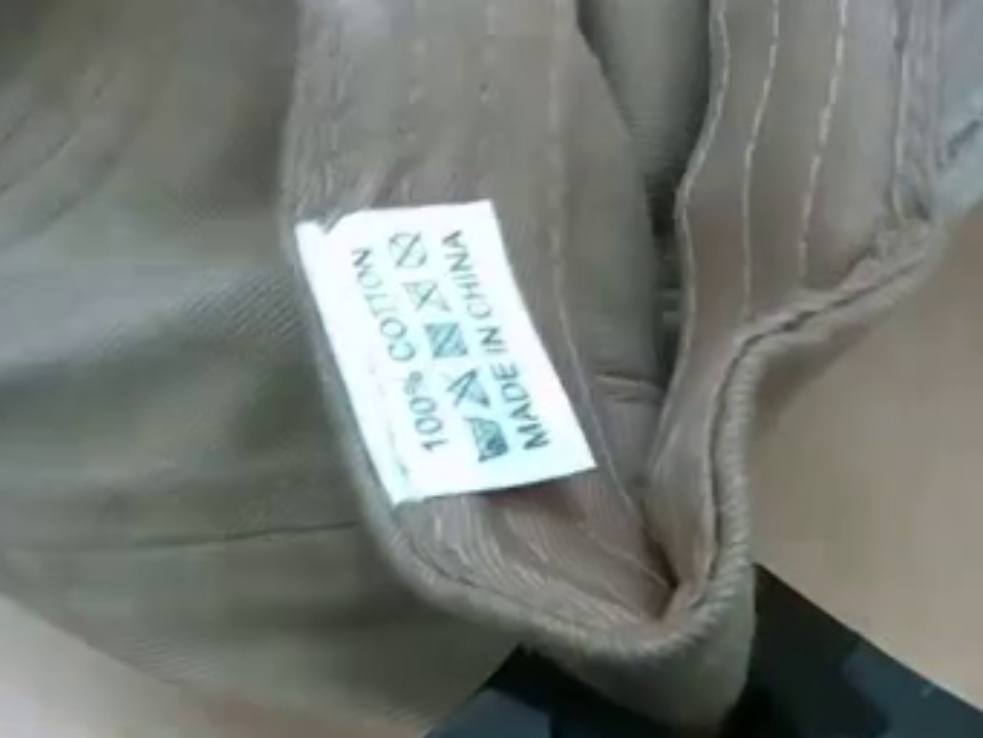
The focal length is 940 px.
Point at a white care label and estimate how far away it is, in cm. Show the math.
Location: (468, 428)
Edges: (344, 380), (527, 318)
Span in pixels = √((527 − 344)² + (380 − 318)²) = 193 px
Real span ≈ 1.8 cm
Distance = focal length × real span / span in pixels = 940 × 1.8 / 193 = 8.8 cm
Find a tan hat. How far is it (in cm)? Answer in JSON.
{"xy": [33, 99], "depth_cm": 12.6}
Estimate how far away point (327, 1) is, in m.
0.100
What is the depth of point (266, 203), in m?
0.117
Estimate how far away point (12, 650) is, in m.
0.126
